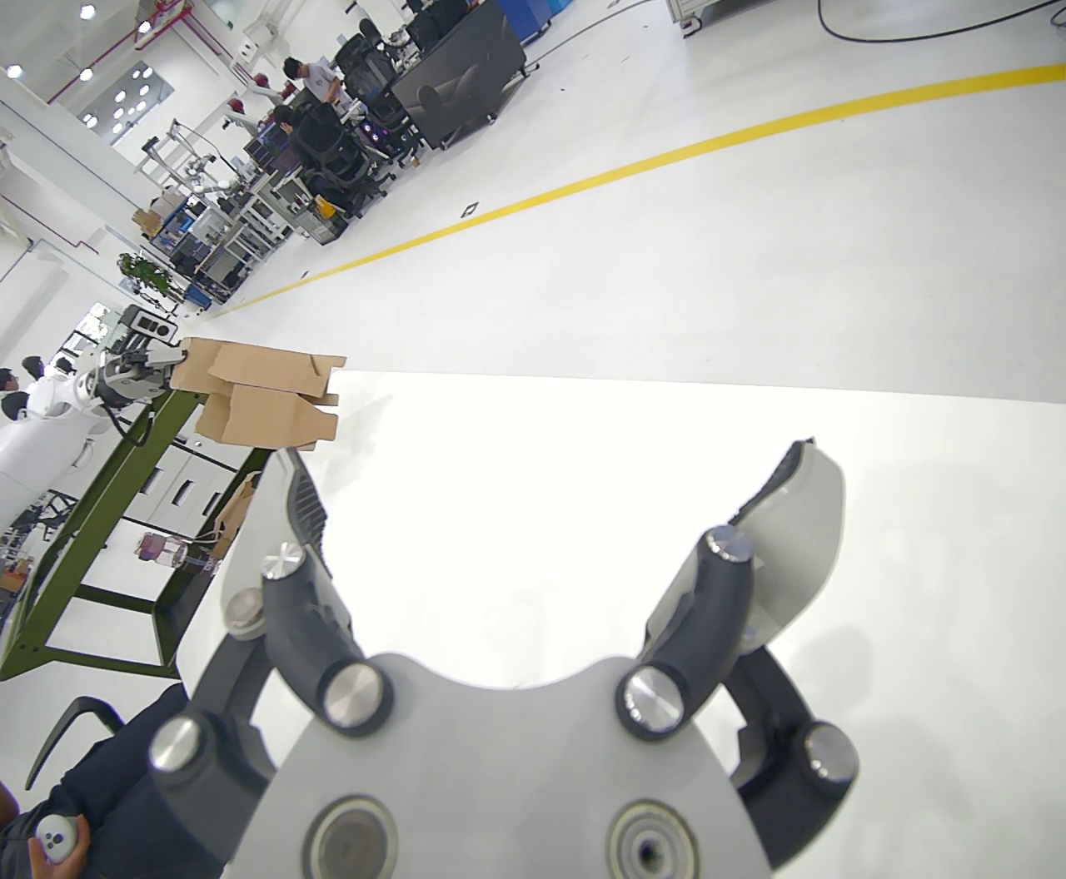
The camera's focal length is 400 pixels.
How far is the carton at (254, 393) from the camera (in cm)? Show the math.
True size ≈ 13.8 cm
Edge pixels: (248, 445), (261, 347)
Apparent size = √((261 − 248)² + (445 − 347)²) = 99 px
Distance from the camera = focal length × true size ÷ apparent size = 400 × 13.8 ÷ 99 = 55.8 cm
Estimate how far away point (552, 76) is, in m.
3.03
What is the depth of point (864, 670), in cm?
20.2
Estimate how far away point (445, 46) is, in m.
2.68
